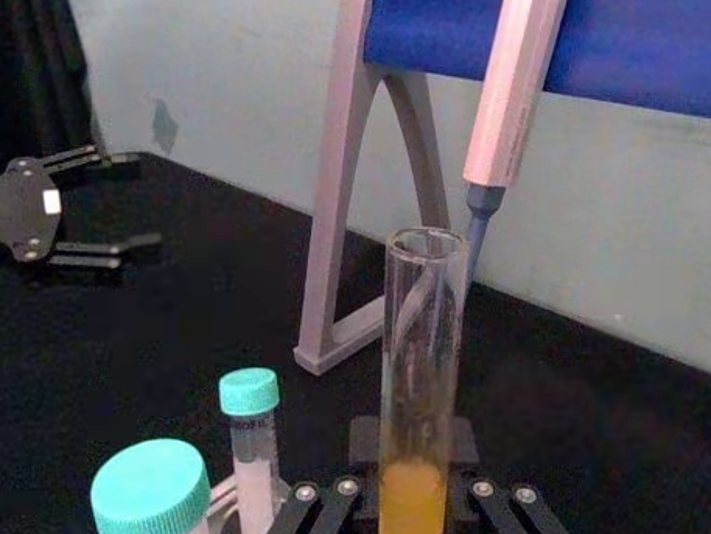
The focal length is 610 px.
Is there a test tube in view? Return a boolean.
True
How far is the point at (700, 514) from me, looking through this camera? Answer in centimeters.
Roughly 31.1 cm.
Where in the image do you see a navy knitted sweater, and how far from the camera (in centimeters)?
The camera can't see the navy knitted sweater from here.
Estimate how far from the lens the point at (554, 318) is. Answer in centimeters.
Roughly 47.1 cm.
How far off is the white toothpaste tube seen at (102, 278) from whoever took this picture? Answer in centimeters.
I can't find the white toothpaste tube in this picture.
